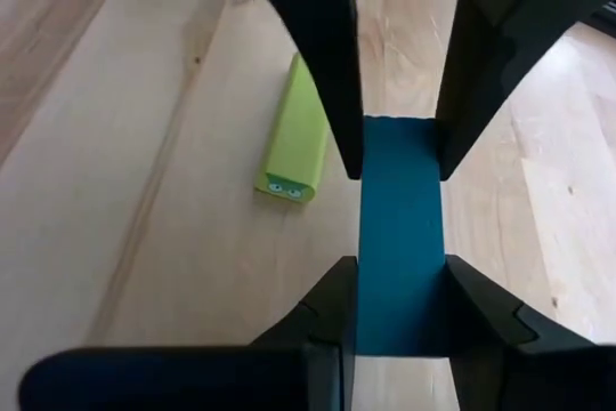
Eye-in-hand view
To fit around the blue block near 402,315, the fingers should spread 0.023 meters.
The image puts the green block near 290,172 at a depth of 0.153 meters.
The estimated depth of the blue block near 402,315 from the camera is 0.092 meters.
